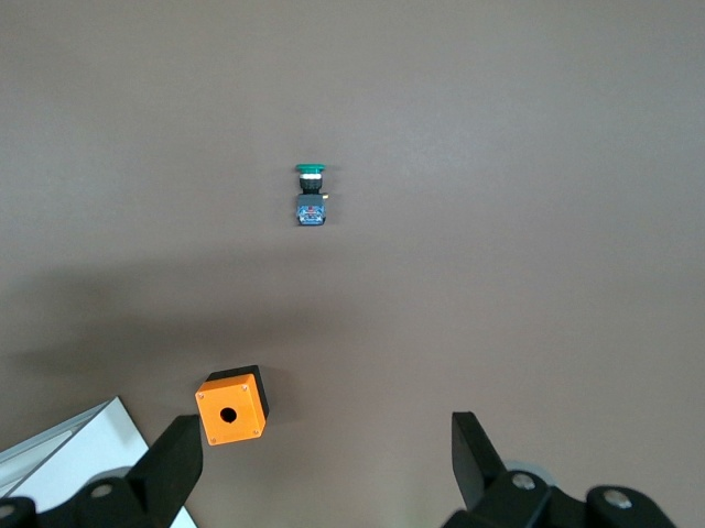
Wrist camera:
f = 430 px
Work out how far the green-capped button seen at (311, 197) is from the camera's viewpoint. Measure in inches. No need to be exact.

About 22 inches.

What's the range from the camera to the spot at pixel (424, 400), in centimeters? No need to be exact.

About 62 centimeters.

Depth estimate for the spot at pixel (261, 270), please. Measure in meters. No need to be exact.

About 0.59 meters.

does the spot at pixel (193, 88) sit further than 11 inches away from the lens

Yes.

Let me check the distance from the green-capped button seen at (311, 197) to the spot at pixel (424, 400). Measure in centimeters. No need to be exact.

About 34 centimeters.

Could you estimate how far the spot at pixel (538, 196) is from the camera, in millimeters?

About 573 millimeters.

